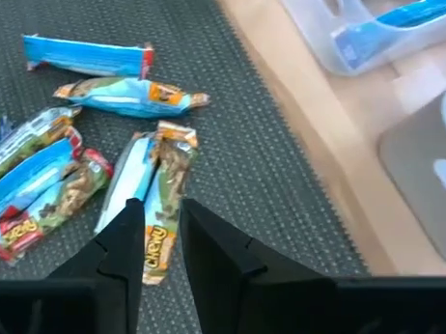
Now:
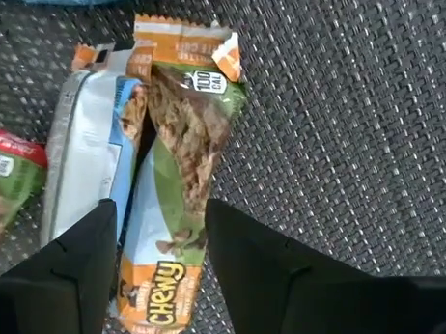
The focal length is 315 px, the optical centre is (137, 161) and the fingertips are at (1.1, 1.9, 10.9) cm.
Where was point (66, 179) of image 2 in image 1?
[122, 175]
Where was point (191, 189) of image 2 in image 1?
[173, 185]
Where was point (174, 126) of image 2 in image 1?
[168, 160]
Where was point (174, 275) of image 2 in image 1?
[161, 235]
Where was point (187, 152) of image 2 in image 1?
[172, 169]
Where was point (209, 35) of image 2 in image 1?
[185, 130]
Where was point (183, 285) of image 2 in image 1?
[165, 242]
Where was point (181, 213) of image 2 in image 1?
[168, 198]
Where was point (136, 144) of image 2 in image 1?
[153, 166]
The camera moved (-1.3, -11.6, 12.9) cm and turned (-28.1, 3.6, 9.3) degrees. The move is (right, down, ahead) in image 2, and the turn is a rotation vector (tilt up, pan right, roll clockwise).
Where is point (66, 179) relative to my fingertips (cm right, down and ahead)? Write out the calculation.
Match in image 1: (122, 175)
Lens distortion: small
Corrected for the turn = (122, 175) rotated by (28.1, -3.6, -9.3) degrees = (88, 15)
Disparity in y = 15 − 179 = -164 px
Pixels from centre = 15 − 161 = -146 px
Depth = (focal length × move down − pixels from centre × move ahead) ÷ disparity = (315 × (-11.6) − (-146) × 12.9) ÷ (-164) = (-3654 − (-1883.4)) ÷ (-164) = -1770.6 ÷ (-164) = 10.8 cm
Right of the camera = (x − centre x) × depth ÷ focal length = (66 − 137) × 10.8 ÷ 315 = -2.4 cm
Down from the camera = (y − centre y) × depth ÷ focal length = (179 − 161) × 10.8 ÷ 315 = 0.6 cm
Offset = (right, down, depth) − fingertips = (-2.4, 0.6, 10.8) − (1.1, 1.9, 10.9) = (-3.5, -1.3, -0.1) cm
Between the fingers? maybe
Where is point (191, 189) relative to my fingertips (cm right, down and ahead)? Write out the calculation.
Match in image 1: (173, 185)
Lens distortion: small
Corrected for the turn = (173, 185) rotated by (28.1, -3.6, -9.3) degrees = (145, 18)
Disparity in y = 18 − 189 = -171 px
Pixels from centre = 18 − 161 = -143 px
Depth = (focal length × move down − pixels from centre × move ahead) ÷ disparity = (315 × (-11.6) − (-143) × 12.9) ÷ (-171) = (-3654 − (-1844.7)) ÷ (-171) = -1809.3 ÷ (-171) = 10.6 cm
Right of the camera = (x − centre x) × depth ÷ focal length = (191 − 137) × 10.6 ÷ 315 = 1.8 cm
Down from the camera = (y − centre y) × depth ÷ focal length = (189 − 161) × 10.6 ÷ 315 = 0.9 cm
Offset = (right, down, depth) − fingertips = (1.8, 0.9, 10.6) − (1.1, 1.9, 10.9) = (0.7, -1.0, -0.3) cm
Between the fingers? yes
